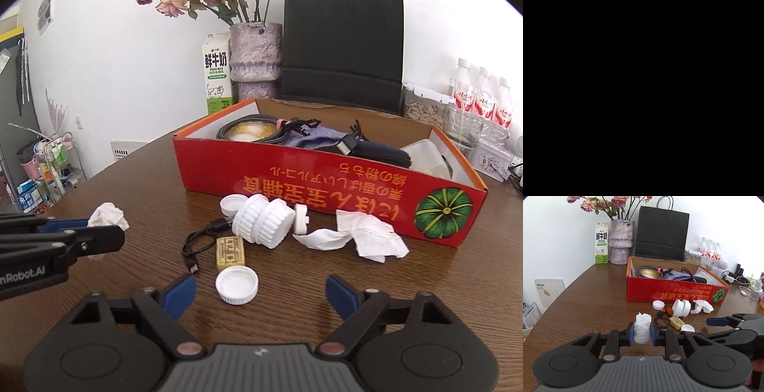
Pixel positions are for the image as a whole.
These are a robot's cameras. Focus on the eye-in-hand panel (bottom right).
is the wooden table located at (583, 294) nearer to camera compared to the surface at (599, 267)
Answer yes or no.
yes
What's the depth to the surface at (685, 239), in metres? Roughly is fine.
0.49 metres
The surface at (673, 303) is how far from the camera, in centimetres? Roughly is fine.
31 centimetres
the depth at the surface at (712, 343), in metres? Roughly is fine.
0.07 metres
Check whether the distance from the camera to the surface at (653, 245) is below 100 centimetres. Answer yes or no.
yes
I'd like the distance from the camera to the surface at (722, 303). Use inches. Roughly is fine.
13 inches
